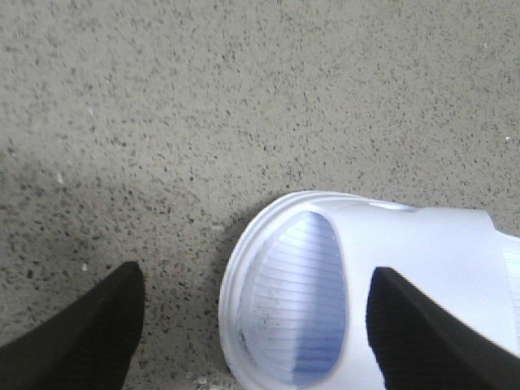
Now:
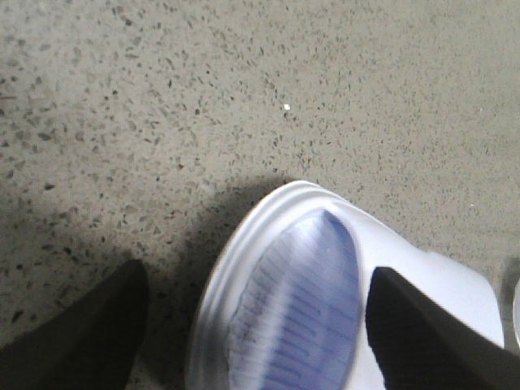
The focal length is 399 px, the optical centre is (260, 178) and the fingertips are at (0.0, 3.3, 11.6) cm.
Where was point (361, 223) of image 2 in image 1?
[340, 210]
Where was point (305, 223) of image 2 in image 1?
[295, 226]
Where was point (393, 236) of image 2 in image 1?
[377, 208]
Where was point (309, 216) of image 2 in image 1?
[297, 220]
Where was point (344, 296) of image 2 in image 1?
[335, 281]
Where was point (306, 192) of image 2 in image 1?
[289, 202]
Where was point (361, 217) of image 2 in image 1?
[344, 204]
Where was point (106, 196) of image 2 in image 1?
[146, 259]
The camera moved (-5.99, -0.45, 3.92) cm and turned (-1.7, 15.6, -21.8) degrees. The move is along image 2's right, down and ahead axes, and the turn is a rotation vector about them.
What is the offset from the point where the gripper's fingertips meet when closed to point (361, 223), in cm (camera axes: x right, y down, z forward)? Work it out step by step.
Match in image 1: (340, 210)
Lens distortion: small
With the camera's turn undone = (340, 210) rotated by (1.7, -15.6, 21.8) degrees = (218, 205)
Parallax in x = 218 − 361 = -143 px
Pixels from centre = 218 − 260 = -42 px
Depth = (focal length × move right − pixels from centre × move ahead) / parallax = (399 × (-5.99) − (-42) × 3.92) / (-143) = (-2390.01 − (-164.64)) / (-143) = -2225.37 / (-143) = 15.6 cm
Right of the camera = (x − centre x) × depth / focal length = (361 − 260) × 15.6 / 399 = 3.9 cm
Down from the camera = (y − centre y) × depth / focal length = (223 − 178) × 15.6 / 399 = 1.8 cm
From the fingertips = (right, down, depth) − fingertips = (3.9, 1.8, 15.6) − (0.0, 3.3, 11.6) = (3.9, -1.5, 4.0) cm
Between the fingers? no
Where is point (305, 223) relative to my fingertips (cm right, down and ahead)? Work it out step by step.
Match in image 1: (295, 226)
Lens distortion: small
With the camera's turn undone = (295, 226) rotated by (1.7, -15.6, 21.8) degrees = (170, 204)
Parallax in x = 170 − 305 = -135 px
Pixels from centre = 170 − 260 = -90 px
Depth = (focal length × move right − pixels from centre × move ahead) / parallax = (399 × (-5.99) − (-90) × 3.92) / (-135) = (-2390.01 − (-352.8)) / (-135) = -2037.21 / (-135) = 15.1 cm
Right of the camera = (x − centre x) × depth / focal length = (305 − 260) × 15.1 / 399 = 1.7 cm
Down from the camera = (y − centre y) × depth / focal length = (223 − 178) × 15.1 / 399 = 1.7 cm
From the fingertips = (right, down, depth) − fingertips = (1.7, 1.7, 15.1) − (0.0, 3.3, 11.6) = (1.7, -1.6, 3.5) cm
Between the fingers? no
